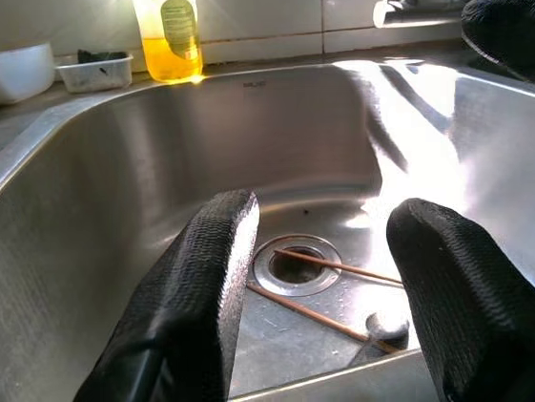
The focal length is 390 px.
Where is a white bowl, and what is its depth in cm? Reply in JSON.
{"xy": [21, 73], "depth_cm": 40.4}
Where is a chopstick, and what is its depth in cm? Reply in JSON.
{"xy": [318, 261], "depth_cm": 46.8}
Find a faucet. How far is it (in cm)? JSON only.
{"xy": [396, 10], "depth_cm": 46.9}
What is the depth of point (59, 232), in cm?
29.0
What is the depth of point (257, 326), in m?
0.391
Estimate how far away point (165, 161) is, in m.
0.477
